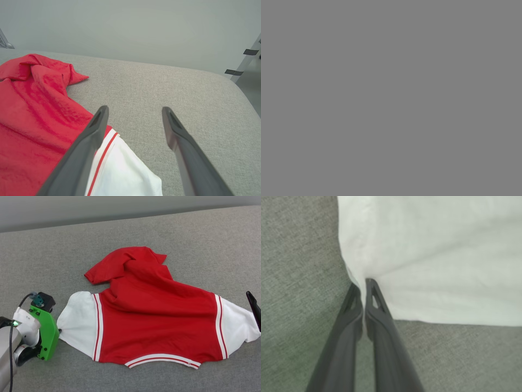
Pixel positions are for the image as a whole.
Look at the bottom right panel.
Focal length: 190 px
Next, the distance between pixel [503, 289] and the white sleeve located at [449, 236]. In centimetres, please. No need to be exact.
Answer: 5
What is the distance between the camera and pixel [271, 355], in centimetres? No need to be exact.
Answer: 9
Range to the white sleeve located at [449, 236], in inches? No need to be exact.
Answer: 4
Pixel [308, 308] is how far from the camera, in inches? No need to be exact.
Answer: 4
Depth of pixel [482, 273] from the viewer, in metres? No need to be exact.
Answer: 0.11
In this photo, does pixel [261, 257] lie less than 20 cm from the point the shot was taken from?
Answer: Yes.
